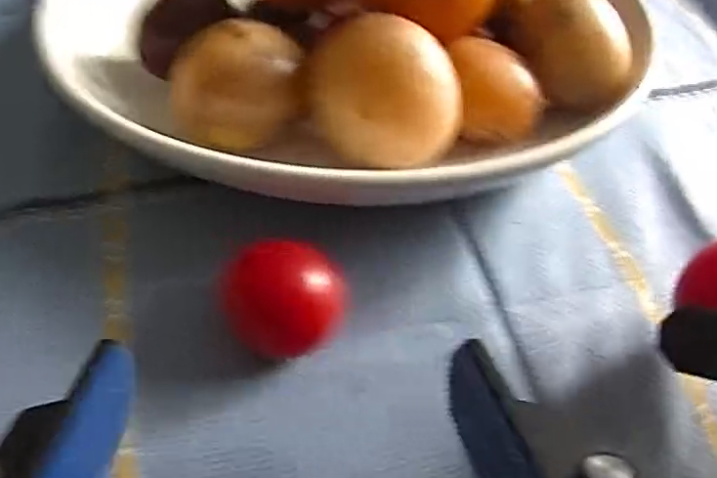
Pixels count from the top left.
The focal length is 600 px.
### Looking at the picture, what's the actual width of the tomato at column 283, row 296? Answer in a sentence.
That'd be about 30 mm.

### Pick the nearer of the white bowl at column 88, row 14 and the tomato at column 283, row 296. Answer in a sentence.
The tomato is closest.

